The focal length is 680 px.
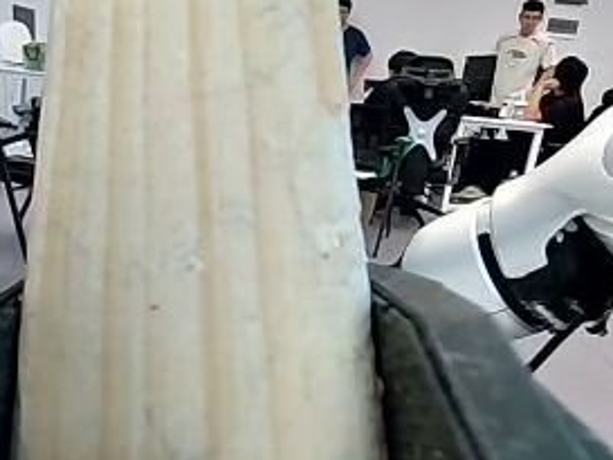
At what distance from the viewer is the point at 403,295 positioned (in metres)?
0.076

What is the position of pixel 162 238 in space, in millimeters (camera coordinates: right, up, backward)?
(-16, -1, -72)

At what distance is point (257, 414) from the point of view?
6.9 cm

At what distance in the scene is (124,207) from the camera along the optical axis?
2.87 inches

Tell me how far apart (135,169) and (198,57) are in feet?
0.052

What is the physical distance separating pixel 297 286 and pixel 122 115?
0.028 meters

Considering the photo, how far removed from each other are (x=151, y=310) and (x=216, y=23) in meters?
0.036

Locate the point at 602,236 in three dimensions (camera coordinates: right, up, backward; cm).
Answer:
(12.9, -0.3, -33.5)

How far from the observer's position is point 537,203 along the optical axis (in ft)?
1.167

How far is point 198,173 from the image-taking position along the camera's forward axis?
0.075 metres

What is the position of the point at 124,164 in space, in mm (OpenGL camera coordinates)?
(-20, 7, -74)

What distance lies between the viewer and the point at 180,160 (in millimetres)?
75

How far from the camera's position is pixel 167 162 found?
0.246ft

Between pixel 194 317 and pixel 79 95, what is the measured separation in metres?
0.030

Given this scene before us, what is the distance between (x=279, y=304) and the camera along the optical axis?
0.072 meters

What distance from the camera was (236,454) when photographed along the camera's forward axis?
6.7 cm

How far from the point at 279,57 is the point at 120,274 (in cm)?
3.2

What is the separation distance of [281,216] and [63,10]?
1.50 inches
